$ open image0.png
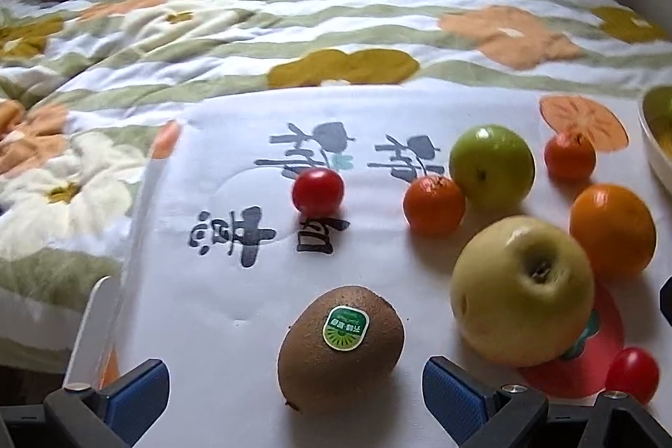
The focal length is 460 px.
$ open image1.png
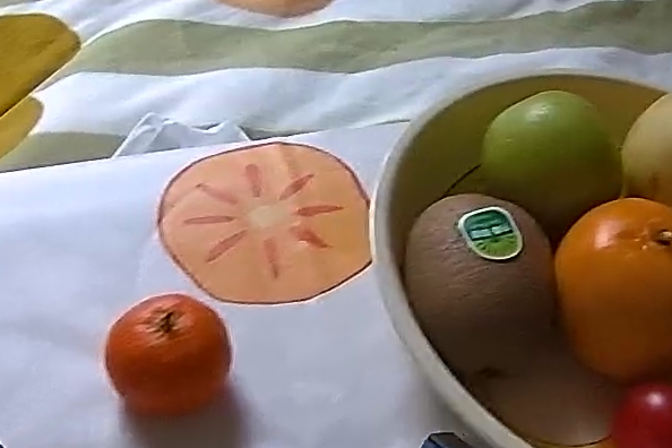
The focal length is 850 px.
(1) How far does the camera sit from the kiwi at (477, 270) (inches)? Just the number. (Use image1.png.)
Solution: 9.7
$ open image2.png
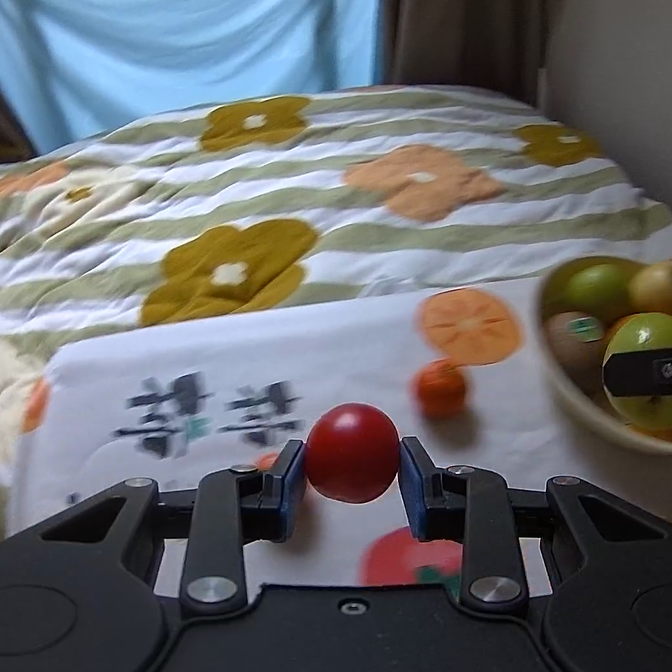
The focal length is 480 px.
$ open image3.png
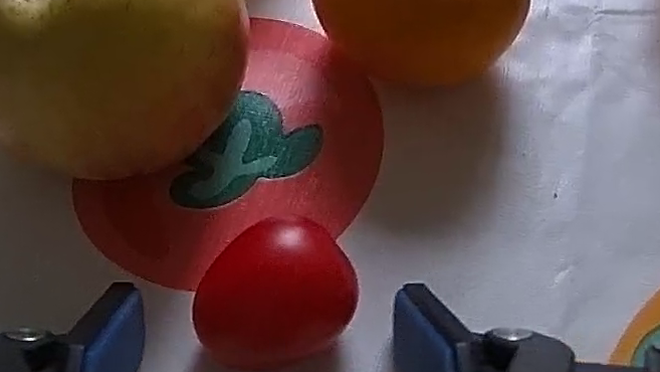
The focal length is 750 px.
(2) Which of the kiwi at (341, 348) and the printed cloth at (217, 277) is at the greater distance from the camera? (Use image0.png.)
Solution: printed cloth
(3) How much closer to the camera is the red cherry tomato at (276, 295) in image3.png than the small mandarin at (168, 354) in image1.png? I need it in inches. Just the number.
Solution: 4.3
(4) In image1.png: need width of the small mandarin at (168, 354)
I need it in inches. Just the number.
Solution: 1.6
